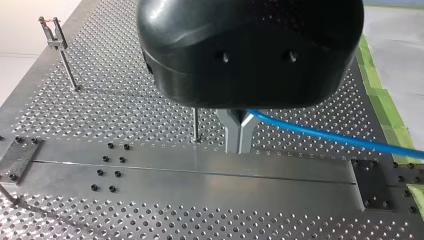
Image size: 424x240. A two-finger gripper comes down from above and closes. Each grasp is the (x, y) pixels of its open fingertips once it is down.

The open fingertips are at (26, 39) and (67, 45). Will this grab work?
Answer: No

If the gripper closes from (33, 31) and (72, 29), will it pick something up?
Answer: Yes

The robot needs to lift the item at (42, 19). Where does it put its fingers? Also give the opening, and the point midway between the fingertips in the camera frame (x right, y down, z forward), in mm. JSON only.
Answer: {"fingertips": [[36, 35], [68, 26]], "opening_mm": 58, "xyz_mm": [-303, -183, 568]}

